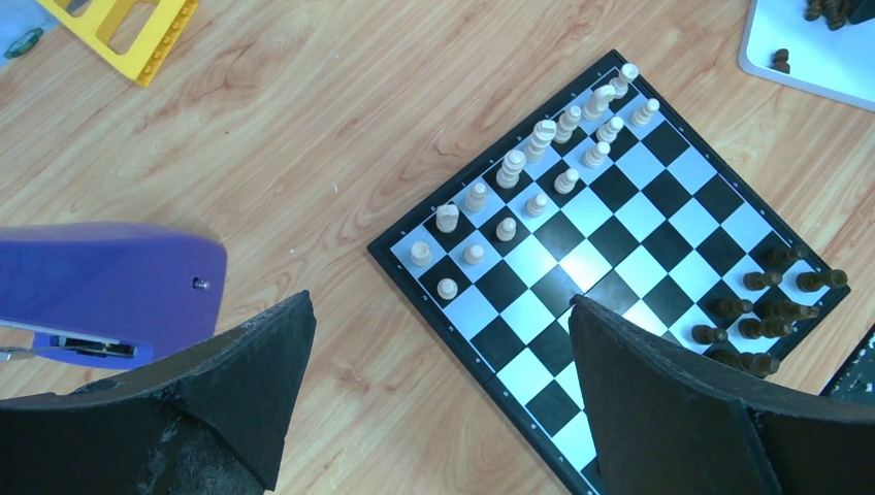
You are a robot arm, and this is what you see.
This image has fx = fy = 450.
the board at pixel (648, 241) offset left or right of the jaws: 0.167 meters to the right
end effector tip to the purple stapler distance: 0.222 meters
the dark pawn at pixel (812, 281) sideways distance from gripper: 0.293 meters to the right
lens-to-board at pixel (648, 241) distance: 0.365 meters
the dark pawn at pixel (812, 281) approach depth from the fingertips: 0.123 meters
